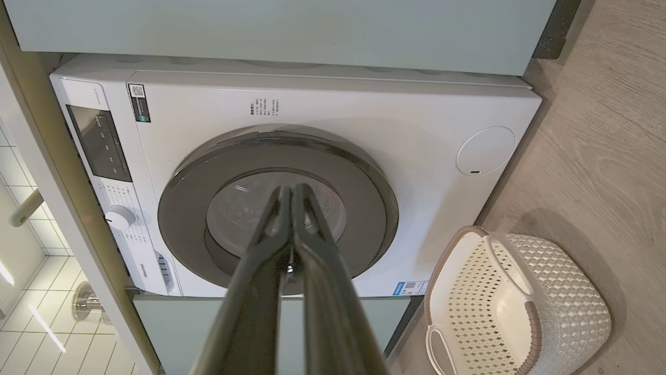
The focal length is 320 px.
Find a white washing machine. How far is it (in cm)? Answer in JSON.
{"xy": [199, 131], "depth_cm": 53.8}
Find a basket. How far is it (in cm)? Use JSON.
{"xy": [540, 321], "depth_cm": 38.6}
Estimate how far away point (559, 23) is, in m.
0.49
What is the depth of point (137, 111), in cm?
52.1
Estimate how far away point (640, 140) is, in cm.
40.6
